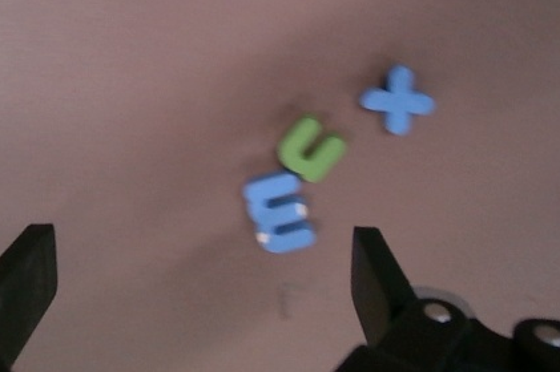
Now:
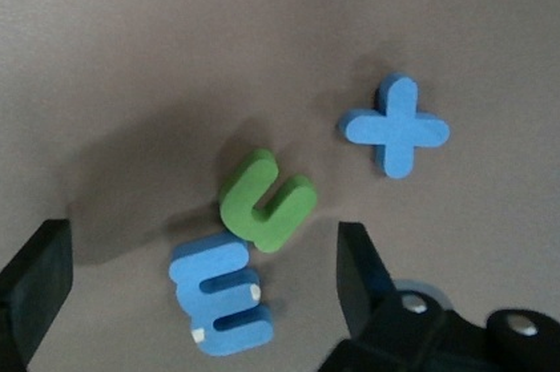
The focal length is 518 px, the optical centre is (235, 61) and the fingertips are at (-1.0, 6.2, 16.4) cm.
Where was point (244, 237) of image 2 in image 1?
[295, 170]
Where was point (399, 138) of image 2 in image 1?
[399, 107]
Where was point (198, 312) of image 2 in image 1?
[263, 221]
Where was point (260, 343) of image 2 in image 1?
[306, 246]
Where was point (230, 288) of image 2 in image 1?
[285, 206]
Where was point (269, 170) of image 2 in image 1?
[312, 127]
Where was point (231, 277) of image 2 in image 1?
[286, 198]
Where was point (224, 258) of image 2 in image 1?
[280, 184]
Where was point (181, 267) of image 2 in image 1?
[250, 189]
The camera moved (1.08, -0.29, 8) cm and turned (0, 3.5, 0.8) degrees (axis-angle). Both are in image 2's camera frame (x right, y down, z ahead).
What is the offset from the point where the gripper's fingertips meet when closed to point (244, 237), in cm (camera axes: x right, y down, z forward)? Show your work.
In image 1: (295, 170)
Lens distortion: small
Corrected for the turn = (295, 170) rotated by (0, -3.5, -0.8) degrees = (265, 169)
Disparity in y = 169 - 237 = -68 px
Pixels from centre = 169 - 61 = 108 px
Depth = (focal length * move down - pixels from centre * move ahead) / disparity = (518 * (-0.29) - 108 * 8) / (-68) = (-150.22 - 864) / (-68) = -1014.22 / (-68) = 14.9 cm
Right of the camera = (x - centre x) * depth / focal length = (244 - 235) * 14.9 / 518 = 0.3 cm
Down from the camera = (y - centre y) * depth / focal length = (237 - 61) * 14.9 / 518 = 5.1 cm
Offset = (right, down, depth) - fingertips = (0.3, 5.1, 14.9) - (-1.0, 6.2, 16.4) = (1.3, -1.1, -1.5) cm
Between the fingers? maybe
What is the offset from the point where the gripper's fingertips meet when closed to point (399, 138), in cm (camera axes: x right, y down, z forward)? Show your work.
In image 1: (399, 107)
Lens distortion: small
Corrected for the turn = (399, 107) rotated by (0, -3.5, -0.8) degrees = (365, 104)
Disparity in x = 365 - 399 = -34 px
Pixels from centre = 365 - 235 = 130 px
Depth = (focal length * move right - pixels from centre * move ahead) / disparity = (518 * 1.08 - 130 * 8) / (-34) = (559.44 - 1040) / (-34) = -480.56 / (-34) = 14.1 cm
Right of the camera = (x - centre x) * depth / focal length = (399 - 235) * 14.1 / 518 = 4.5 cm
Down from the camera = (y - centre y) * depth / focal length = (138 - 61) * 14.1 / 518 = 2.1 cm
Offset = (right, down, depth) - fingertips = (4.5, 2.1, 14.1) - (-1.0, 6.2, 16.4) = (5.5, -4.1, -2.3) cm
Between the fingers? no
